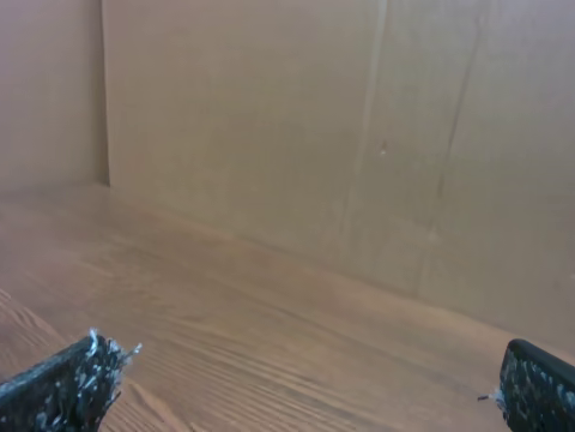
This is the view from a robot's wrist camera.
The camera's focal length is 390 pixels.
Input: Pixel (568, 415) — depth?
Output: 6.8 cm
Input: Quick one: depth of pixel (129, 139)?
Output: 95.9 cm
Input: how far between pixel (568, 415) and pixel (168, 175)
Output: 90.6 cm
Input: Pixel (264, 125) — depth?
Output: 72.1 cm
